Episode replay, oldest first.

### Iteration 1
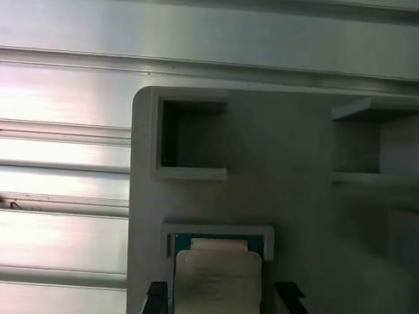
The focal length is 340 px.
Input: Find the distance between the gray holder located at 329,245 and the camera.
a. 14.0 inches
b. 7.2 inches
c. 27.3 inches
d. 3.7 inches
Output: b
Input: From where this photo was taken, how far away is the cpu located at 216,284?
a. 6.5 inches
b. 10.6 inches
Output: a

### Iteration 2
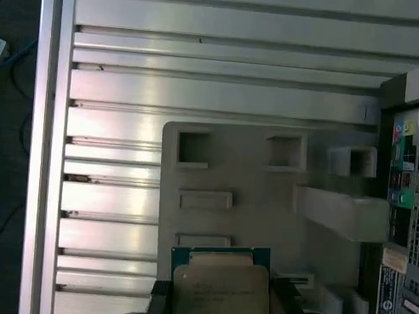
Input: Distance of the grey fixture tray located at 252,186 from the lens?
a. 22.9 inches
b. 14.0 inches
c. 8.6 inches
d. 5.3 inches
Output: b

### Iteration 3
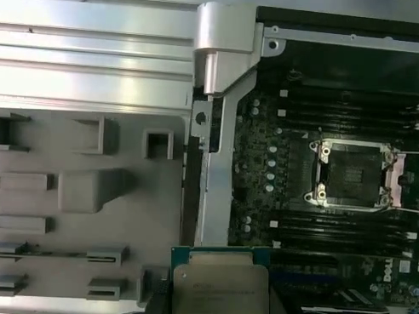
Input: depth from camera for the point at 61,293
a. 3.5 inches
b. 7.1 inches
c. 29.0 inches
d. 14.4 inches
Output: d

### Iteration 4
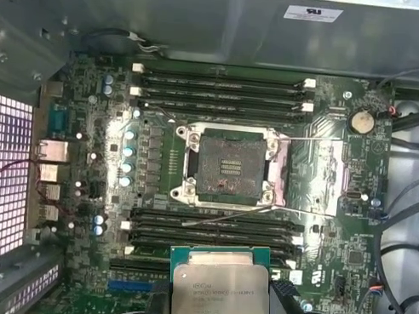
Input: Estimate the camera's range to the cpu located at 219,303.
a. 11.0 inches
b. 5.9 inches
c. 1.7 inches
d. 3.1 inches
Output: b
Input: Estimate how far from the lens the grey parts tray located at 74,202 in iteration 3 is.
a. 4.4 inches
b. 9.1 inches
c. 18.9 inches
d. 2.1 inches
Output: b
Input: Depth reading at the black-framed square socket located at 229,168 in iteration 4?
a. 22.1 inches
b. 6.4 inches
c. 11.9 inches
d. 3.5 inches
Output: c
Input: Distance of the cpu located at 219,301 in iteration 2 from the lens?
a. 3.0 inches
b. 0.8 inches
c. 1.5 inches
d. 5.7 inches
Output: d
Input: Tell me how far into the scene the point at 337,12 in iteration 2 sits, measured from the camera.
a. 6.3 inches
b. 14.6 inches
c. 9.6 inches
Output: b
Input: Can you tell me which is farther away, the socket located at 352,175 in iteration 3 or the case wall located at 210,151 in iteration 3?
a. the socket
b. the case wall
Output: a
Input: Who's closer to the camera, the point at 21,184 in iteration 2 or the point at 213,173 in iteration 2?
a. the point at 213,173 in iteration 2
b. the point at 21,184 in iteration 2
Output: a
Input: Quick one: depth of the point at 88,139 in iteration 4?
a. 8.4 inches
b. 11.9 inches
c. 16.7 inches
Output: b
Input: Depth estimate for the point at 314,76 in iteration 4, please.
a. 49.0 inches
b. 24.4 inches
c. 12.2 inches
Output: c
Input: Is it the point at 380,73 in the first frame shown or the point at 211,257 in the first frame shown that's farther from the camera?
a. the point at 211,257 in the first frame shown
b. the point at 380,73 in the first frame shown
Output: b
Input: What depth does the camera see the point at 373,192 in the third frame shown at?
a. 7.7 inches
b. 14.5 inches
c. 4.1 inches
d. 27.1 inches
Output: b
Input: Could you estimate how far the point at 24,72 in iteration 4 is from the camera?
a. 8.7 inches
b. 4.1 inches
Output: a
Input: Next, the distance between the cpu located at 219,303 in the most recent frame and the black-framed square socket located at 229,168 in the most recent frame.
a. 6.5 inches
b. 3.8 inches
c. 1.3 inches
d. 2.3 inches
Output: a
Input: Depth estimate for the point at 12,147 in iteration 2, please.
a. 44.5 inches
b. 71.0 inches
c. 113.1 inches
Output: a
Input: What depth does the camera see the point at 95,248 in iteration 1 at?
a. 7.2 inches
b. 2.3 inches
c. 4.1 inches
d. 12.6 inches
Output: a
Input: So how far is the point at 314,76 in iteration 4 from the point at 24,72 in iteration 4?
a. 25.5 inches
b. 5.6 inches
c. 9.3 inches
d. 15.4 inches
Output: c
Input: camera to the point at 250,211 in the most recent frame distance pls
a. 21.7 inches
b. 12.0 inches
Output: b
